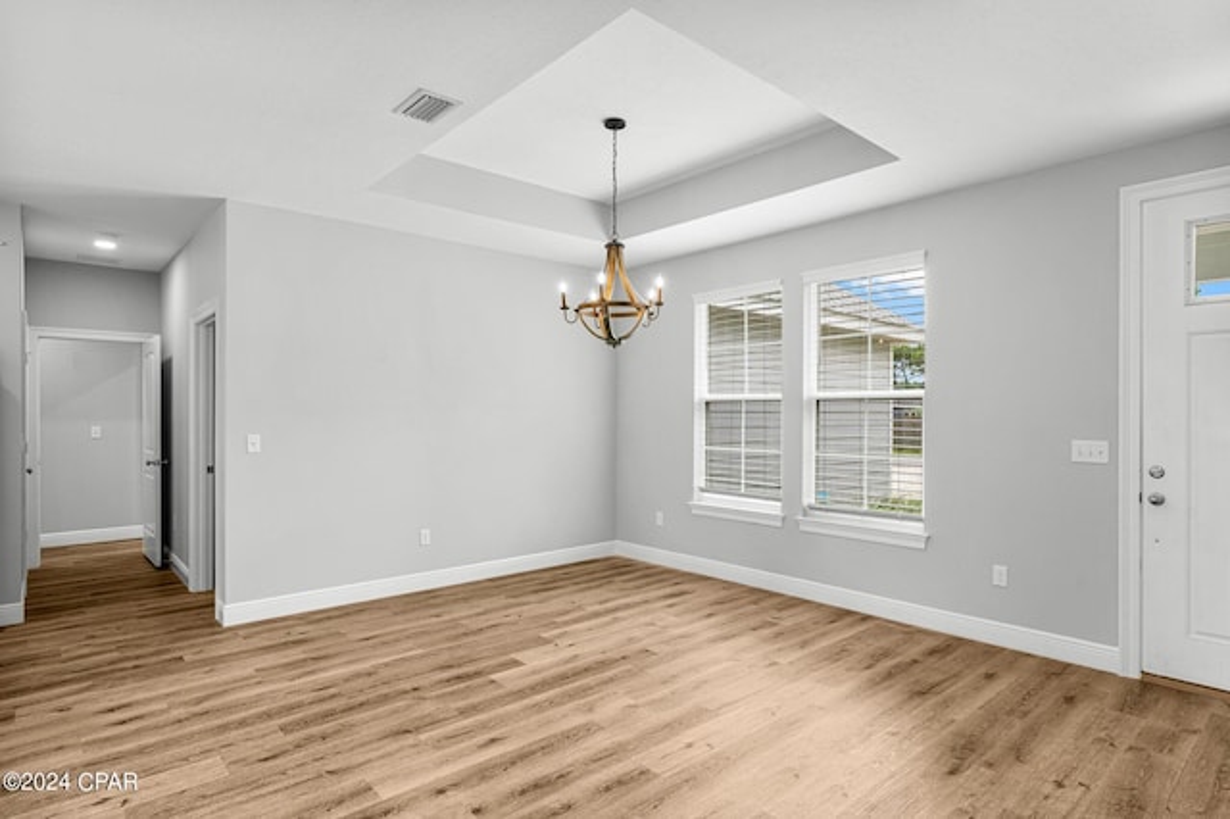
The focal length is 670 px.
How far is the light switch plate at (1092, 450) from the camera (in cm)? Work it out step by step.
Opposite edges: (1070, 452), (1110, 452)
Real span ≈ 21.4 cm
Apparent span = 1110 - 1070 = 40 px
Distance from the camera = focal length · real span / apparent span = 670 · 21.4 / 40 = 358.4 cm
